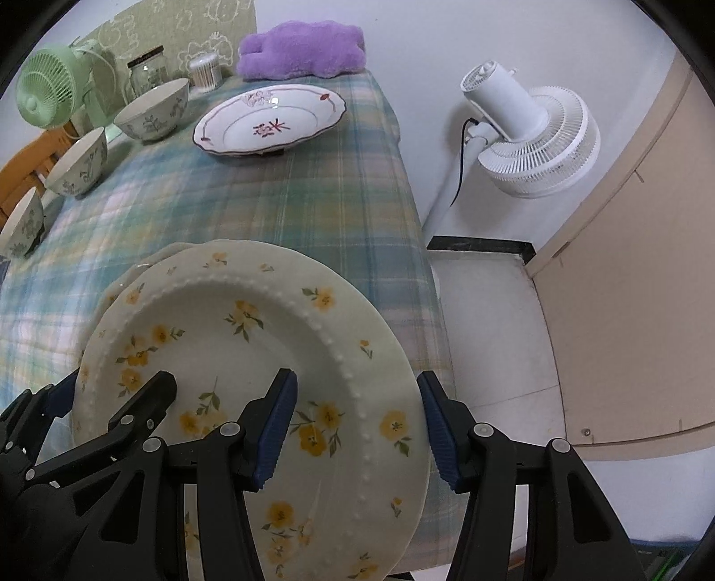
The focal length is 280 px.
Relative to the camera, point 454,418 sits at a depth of 81 mm.
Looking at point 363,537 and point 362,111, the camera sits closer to point 363,537.
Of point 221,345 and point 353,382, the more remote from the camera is point 221,345.
